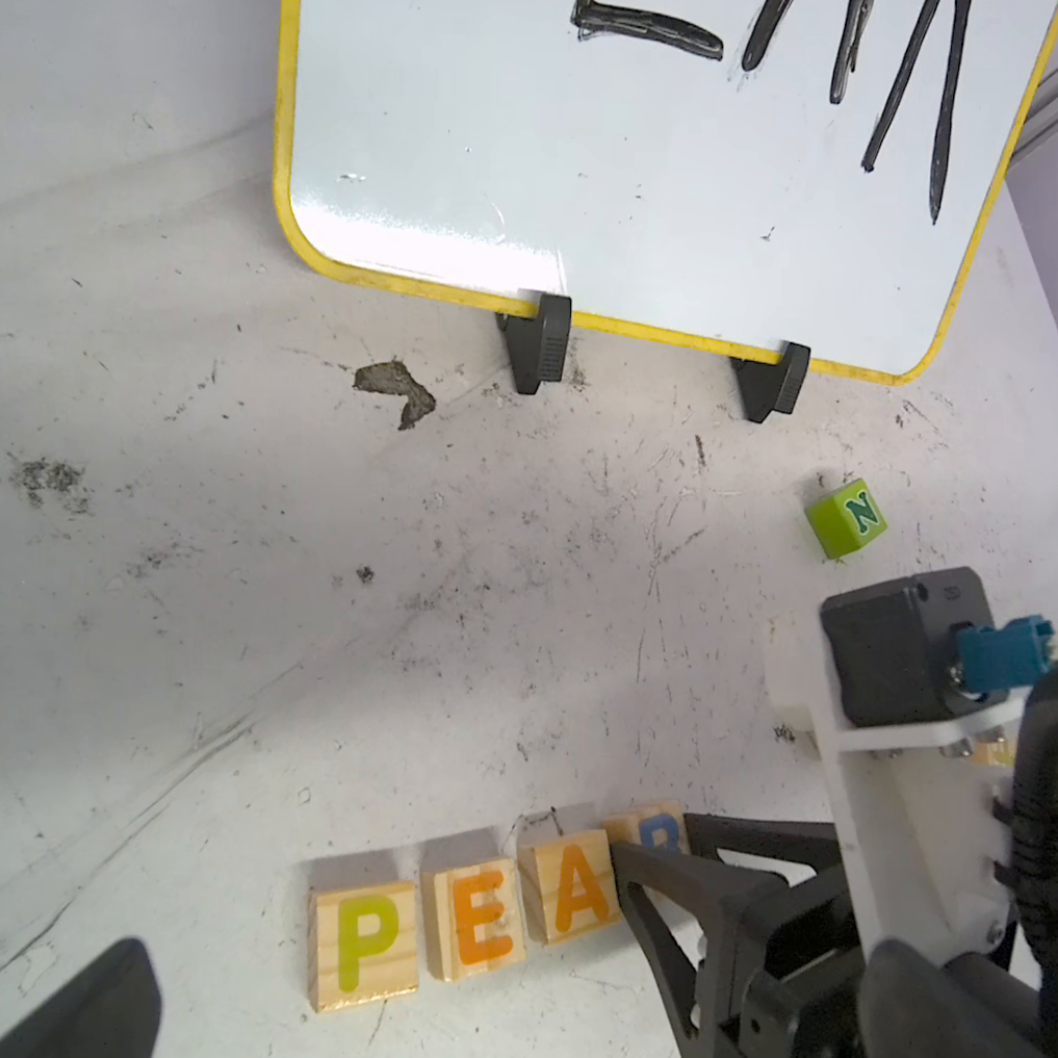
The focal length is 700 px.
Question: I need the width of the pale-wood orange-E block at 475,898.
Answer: 3.0 centimetres.

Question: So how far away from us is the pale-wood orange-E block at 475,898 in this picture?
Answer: 22.5 centimetres.

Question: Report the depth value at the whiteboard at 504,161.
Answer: 26.1 centimetres.

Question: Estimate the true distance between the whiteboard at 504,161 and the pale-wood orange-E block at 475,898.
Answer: 24.5 centimetres.

